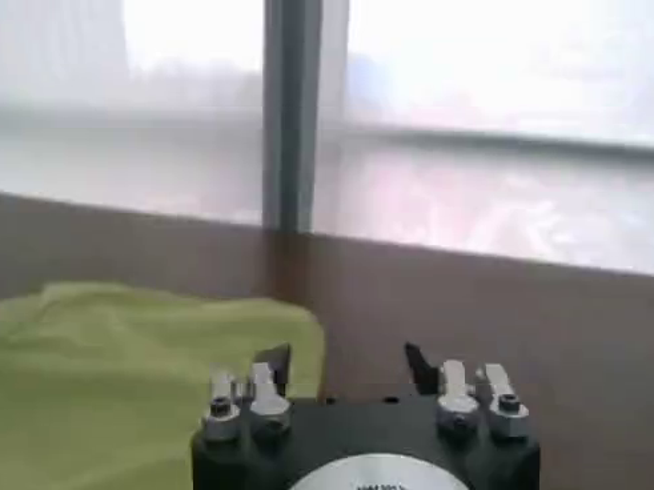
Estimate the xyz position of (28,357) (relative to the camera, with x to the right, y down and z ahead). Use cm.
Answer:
(-20.7, 7.8, 29.8)

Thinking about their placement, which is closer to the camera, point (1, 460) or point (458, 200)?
point (1, 460)

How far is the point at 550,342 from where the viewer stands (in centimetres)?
35.6

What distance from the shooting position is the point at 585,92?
0.683 metres

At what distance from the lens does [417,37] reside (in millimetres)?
713

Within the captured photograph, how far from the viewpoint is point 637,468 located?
241 mm

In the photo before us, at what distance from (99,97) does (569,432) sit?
3.032 feet

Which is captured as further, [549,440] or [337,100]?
[337,100]

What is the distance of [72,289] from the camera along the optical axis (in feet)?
1.263

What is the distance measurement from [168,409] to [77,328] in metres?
0.123

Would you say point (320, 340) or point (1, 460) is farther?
point (320, 340)

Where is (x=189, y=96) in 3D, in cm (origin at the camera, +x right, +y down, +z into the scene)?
(-25.7, -27.8, 81.8)

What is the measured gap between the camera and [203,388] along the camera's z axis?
0.286 meters

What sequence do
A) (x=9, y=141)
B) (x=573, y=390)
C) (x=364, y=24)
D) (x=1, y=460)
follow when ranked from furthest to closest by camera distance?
(x=9, y=141) → (x=364, y=24) → (x=573, y=390) → (x=1, y=460)

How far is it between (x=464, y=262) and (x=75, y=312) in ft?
1.303

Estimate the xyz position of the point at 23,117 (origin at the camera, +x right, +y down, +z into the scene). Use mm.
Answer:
(-621, -260, 886)

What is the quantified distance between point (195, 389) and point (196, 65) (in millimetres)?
680

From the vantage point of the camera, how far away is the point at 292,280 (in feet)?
1.444

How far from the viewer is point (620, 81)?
66.7cm

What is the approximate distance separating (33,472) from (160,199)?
735mm

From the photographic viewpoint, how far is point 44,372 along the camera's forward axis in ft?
0.934

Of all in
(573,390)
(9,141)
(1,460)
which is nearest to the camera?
(1,460)

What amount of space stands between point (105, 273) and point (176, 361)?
0.567 ft
